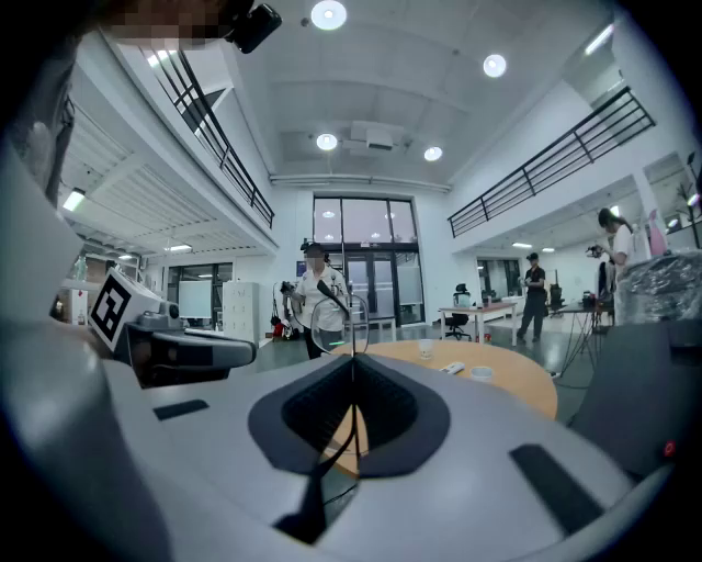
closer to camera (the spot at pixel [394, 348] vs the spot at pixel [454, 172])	the spot at pixel [394, 348]
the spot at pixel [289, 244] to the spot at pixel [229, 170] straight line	2.64 m
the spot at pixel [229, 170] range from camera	2.33 m
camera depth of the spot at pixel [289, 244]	4.75 m
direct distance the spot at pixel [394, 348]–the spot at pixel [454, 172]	6.28 m
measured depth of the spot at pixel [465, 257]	4.97 m
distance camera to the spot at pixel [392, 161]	4.52 m
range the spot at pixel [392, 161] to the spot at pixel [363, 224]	2.22 m
